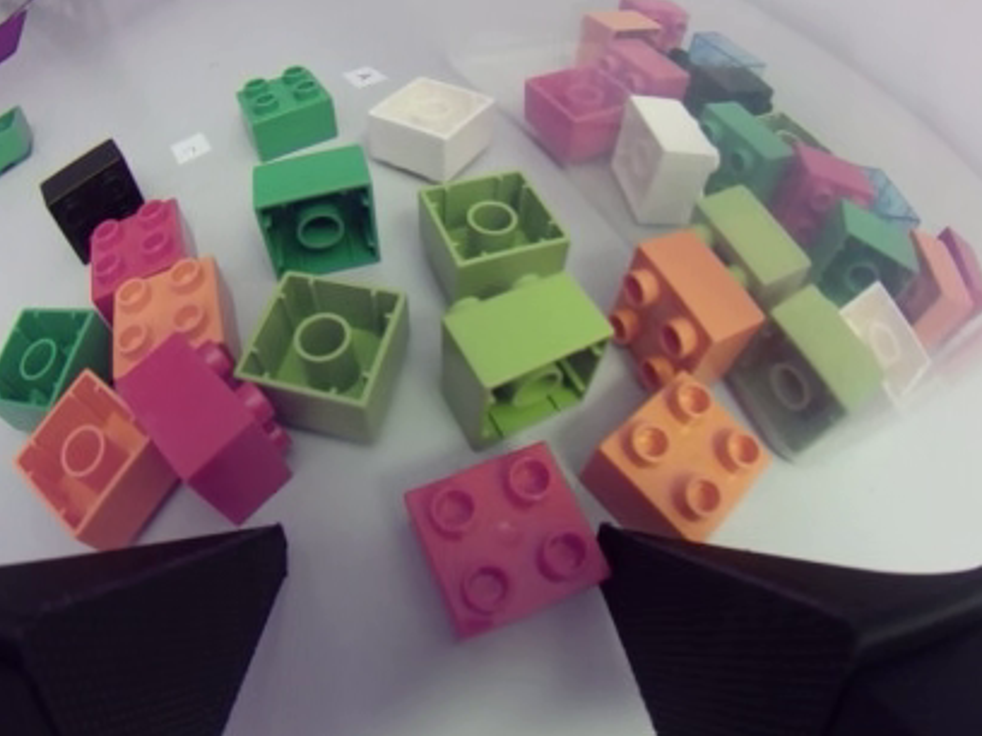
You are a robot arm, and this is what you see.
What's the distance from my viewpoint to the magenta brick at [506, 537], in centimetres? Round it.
about 10 cm

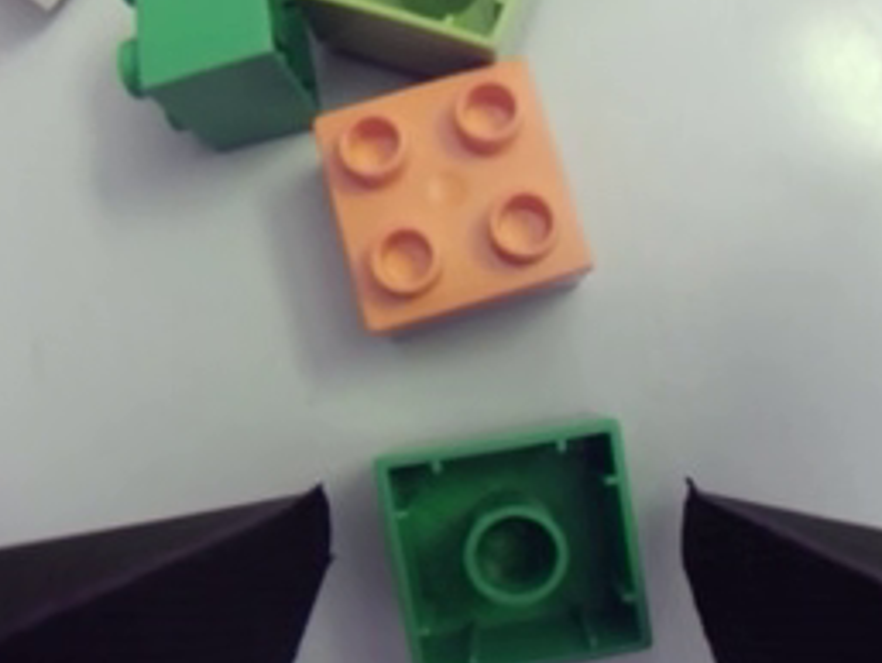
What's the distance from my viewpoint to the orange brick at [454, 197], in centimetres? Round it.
about 10 cm

